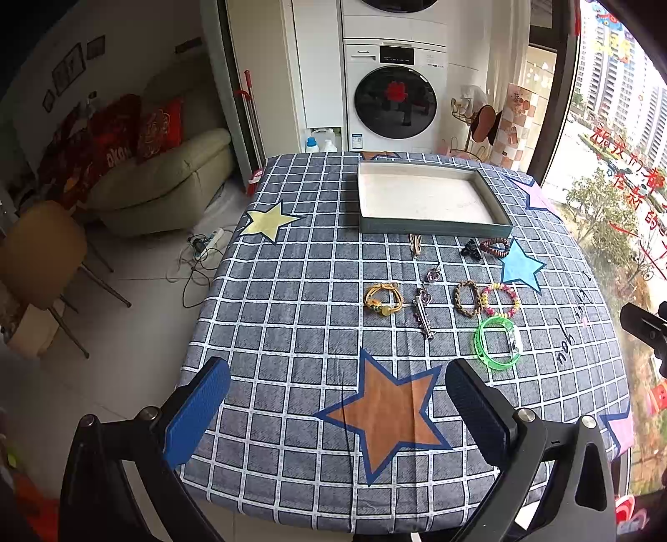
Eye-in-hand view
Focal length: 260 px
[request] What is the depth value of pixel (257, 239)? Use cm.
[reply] The depth is 44.8 cm.
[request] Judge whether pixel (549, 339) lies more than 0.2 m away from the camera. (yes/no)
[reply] Yes.
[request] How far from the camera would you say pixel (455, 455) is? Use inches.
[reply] 8.9 in or so.
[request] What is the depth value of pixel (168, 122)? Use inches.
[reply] Somewhere near 43.0 in.
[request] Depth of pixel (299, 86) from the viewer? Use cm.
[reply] Pixel (299, 86) sits about 114.9 cm away.
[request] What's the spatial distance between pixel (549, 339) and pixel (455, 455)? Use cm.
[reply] It comes to 23.3 cm.
